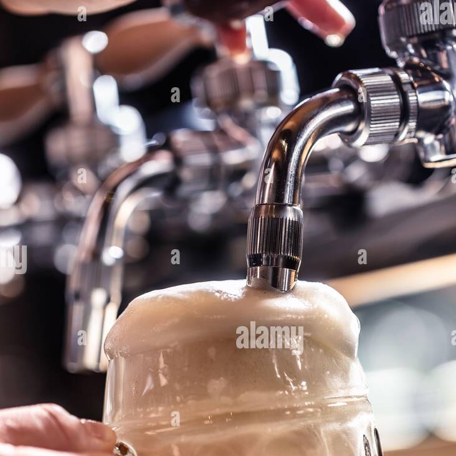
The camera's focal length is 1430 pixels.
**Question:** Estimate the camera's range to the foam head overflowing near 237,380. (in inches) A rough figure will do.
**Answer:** 20

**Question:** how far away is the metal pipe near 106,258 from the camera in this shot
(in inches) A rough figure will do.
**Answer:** 26

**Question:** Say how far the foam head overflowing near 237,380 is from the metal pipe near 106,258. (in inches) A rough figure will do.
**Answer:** 7

